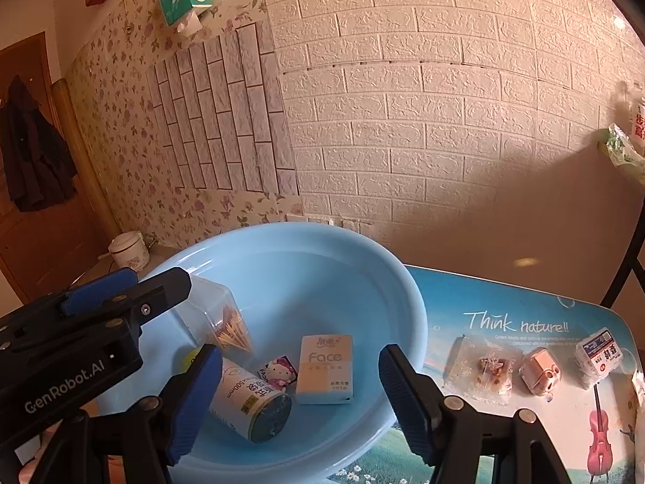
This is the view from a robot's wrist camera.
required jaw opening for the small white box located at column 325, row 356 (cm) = 4.6
